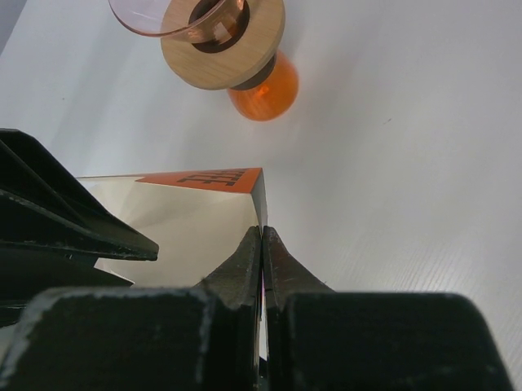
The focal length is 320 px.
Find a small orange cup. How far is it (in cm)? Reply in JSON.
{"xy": [265, 85], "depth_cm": 34.3}
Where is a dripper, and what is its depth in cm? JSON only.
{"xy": [156, 16], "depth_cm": 28.9}
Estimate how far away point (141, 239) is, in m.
0.147
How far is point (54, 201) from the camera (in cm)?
12.4
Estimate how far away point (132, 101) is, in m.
0.480
